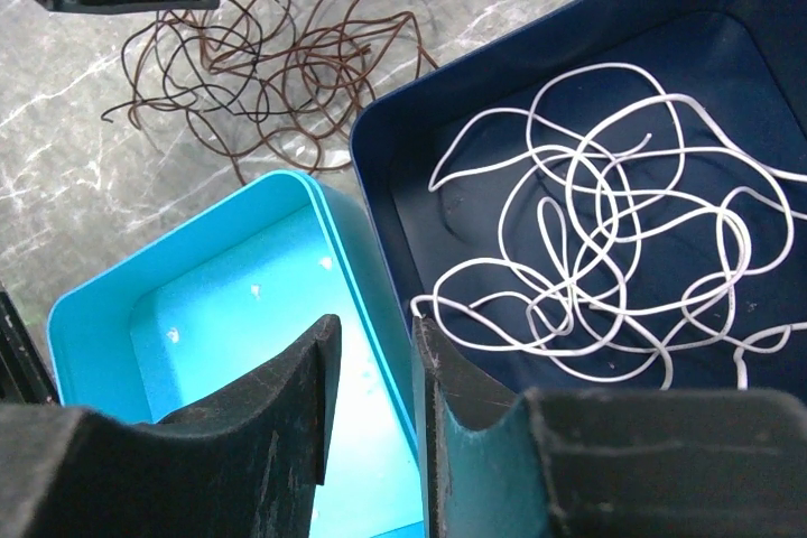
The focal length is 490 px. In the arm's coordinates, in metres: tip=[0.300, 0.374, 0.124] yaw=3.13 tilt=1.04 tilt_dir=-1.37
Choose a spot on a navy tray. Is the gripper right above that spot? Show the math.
Navy tray: at (760, 56)
Going straight down, the gripper lands at: (453, 330)
Offset right in the image ≈ 0.143 m
Offset up in the image ≈ 0.122 m
Image right, in the arm's axes = (cos(yaw), sin(yaw)) = (cos(3.13), sin(3.13)) = (-1.000, 0.012)
Image up, in the arm's axes = (-sin(yaw), cos(yaw)) = (-0.012, -1.000)
Move = offset right × image right + offset up × image up = 0.143 × (-1.000, 0.012) + 0.122 × (-0.012, -1.000) = (-0.144, -0.120) m
Goal = tip + move = (0.300, 0.374) + (-0.144, -0.120) = (0.156, 0.254) m
Distance to move = √((-0.144)² + (-0.120)²) = 0.187 m
Lined up (within 0.02 m)? 0.187 ≥ 0.02, so no
